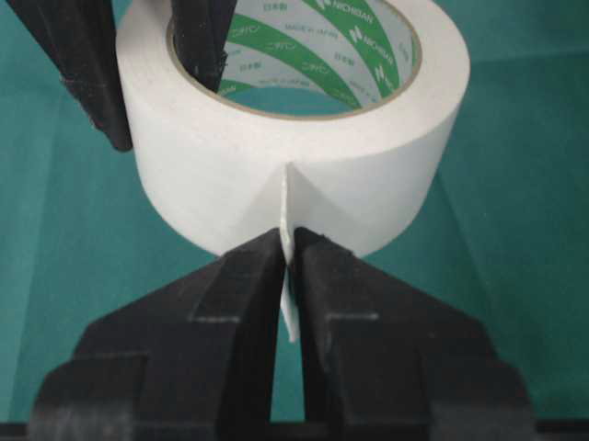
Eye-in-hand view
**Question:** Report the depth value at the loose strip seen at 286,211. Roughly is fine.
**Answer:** approx. 14 centimeters

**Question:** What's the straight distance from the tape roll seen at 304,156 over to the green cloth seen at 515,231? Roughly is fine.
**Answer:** approx. 25 centimeters

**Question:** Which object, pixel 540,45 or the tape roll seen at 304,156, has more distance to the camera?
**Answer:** pixel 540,45

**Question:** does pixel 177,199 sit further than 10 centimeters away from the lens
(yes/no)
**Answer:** yes

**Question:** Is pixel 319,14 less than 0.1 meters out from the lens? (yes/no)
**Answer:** no

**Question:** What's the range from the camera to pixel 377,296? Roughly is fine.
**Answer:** approx. 10 centimeters

